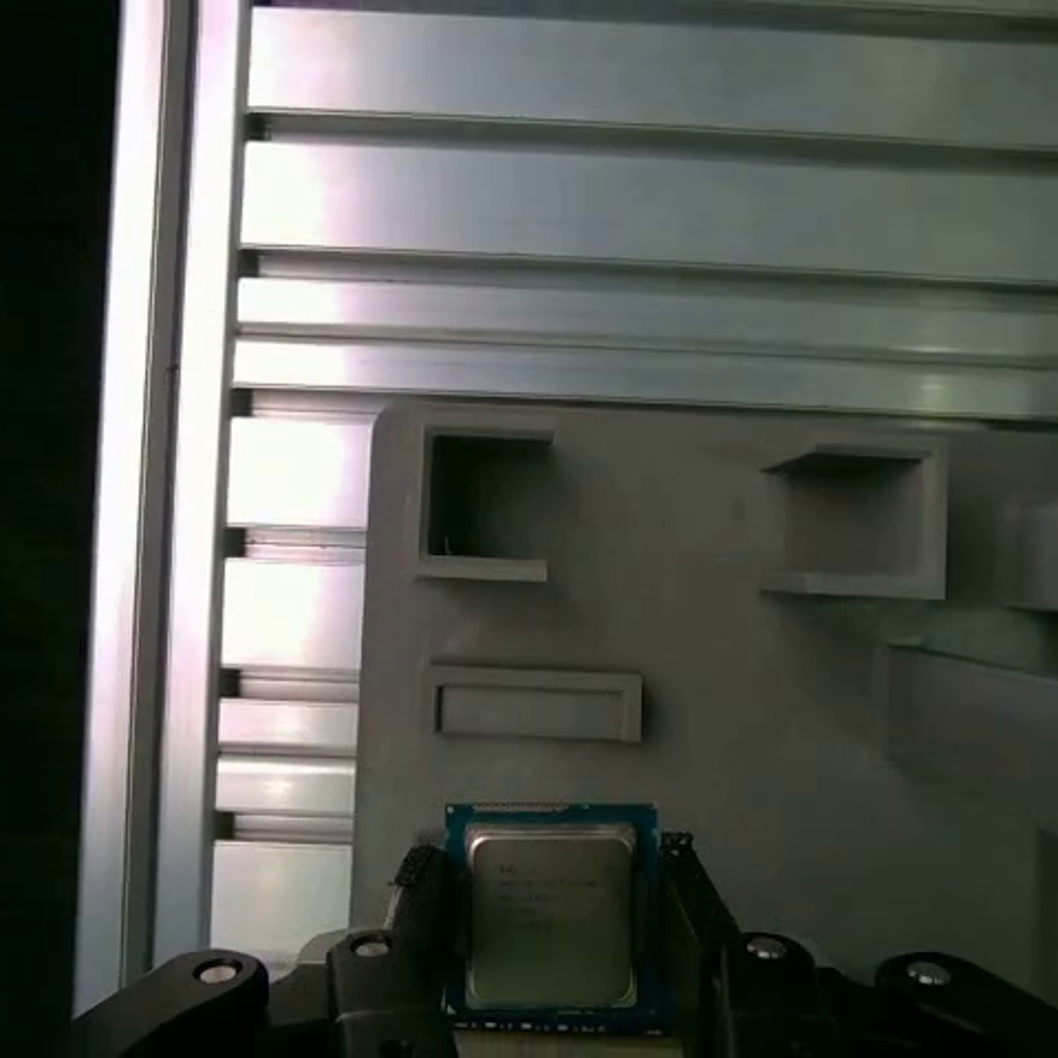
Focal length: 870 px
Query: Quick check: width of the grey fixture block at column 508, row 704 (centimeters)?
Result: Best guess: 1.8 cm.
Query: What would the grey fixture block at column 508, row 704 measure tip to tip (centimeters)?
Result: Probably 5.6 cm.
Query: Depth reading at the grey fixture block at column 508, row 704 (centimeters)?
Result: Close to 23.0 cm.
